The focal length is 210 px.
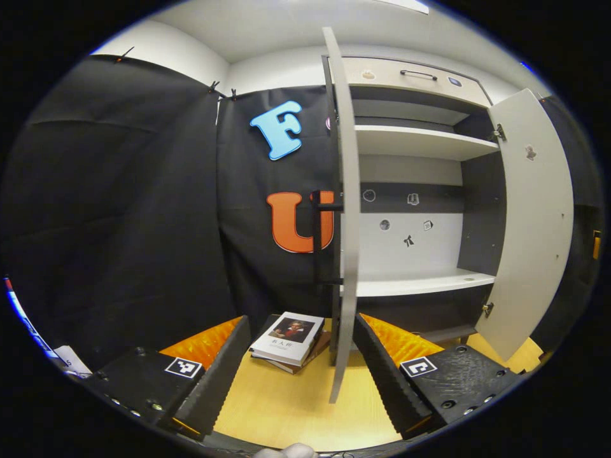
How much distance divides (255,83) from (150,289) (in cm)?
119.7

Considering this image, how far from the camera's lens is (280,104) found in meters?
0.817

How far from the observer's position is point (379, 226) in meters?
0.656

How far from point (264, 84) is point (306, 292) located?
1252 mm

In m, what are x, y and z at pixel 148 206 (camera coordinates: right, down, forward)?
(-0.530, -0.090, 0.535)

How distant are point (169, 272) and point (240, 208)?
43.8 centimetres

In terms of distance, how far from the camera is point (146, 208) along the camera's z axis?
0.527 m

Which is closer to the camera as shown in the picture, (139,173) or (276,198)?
(139,173)

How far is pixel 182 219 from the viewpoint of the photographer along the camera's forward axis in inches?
26.35

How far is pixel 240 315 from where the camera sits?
0.944 m

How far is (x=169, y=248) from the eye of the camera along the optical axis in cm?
61.4

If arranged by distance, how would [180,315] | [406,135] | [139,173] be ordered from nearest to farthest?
[406,135], [139,173], [180,315]

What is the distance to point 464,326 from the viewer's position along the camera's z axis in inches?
18.68

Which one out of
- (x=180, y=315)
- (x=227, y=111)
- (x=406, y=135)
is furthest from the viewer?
(x=227, y=111)

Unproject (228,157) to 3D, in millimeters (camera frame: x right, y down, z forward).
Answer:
(-346, -369, 824)

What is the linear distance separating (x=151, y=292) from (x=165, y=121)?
0.717 metres

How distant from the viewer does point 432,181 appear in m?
0.603

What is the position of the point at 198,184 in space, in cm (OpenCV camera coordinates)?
(-43.9, -20.8, 73.6)

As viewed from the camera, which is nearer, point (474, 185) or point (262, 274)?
point (474, 185)

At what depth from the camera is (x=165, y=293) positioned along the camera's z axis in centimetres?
57.3

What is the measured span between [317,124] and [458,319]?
1088mm

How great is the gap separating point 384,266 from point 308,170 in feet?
1.801

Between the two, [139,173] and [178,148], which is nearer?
[139,173]
